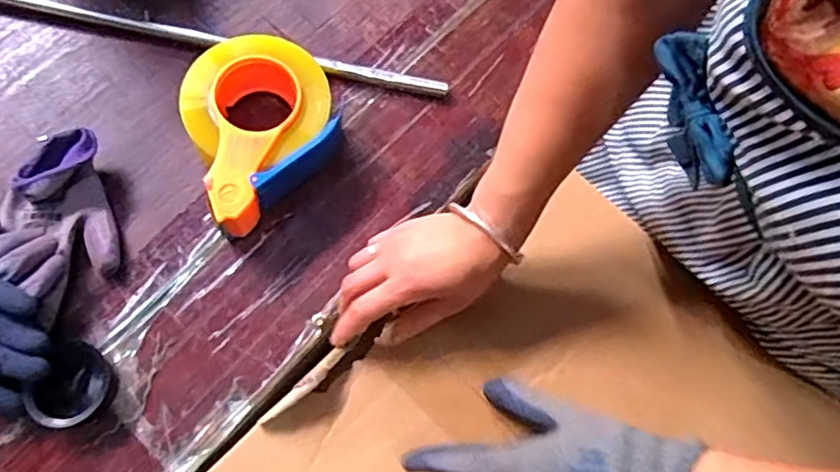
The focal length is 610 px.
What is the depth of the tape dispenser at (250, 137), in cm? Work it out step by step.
Edge pixels: (204, 51), (258, 224)
Actual size: about 16.2 cm
Apparent size = sqrt((258 - 204)^2 + (224 - 51)^2) = 181 px
Depth = focal length * actual size / apparent size = 610 * 16.2 / 181 = 54.6 cm
